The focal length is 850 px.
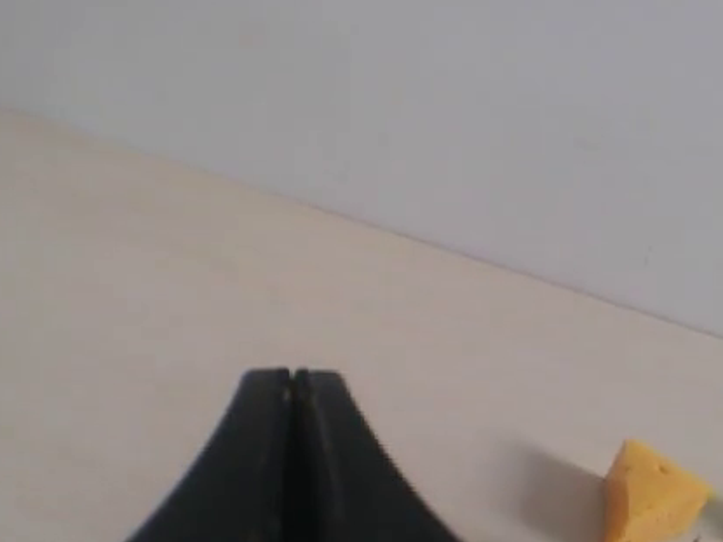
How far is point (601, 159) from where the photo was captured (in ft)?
2.239

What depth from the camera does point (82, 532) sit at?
0.372 metres

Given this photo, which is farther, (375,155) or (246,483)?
(375,155)

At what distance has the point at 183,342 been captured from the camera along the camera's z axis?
1.645 feet

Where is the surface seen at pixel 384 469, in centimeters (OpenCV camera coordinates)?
(0.2, 2.0, 9.1)

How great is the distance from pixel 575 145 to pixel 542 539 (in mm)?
327

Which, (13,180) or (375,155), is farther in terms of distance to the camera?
(375,155)

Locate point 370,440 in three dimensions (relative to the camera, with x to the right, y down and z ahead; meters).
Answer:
(0.001, 0.019, 0.098)

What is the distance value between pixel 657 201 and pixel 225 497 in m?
0.664

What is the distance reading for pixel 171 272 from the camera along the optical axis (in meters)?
0.558

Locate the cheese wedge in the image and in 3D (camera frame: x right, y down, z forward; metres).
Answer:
(652, 495), at (0.147, 0.113, 0.465)

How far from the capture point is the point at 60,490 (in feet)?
1.267

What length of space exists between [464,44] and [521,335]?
0.220 metres

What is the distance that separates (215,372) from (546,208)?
0.337m

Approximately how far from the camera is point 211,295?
0.551 metres

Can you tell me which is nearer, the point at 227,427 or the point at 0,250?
the point at 227,427

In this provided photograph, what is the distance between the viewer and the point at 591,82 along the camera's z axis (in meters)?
0.654

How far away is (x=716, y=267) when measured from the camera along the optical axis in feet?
2.365
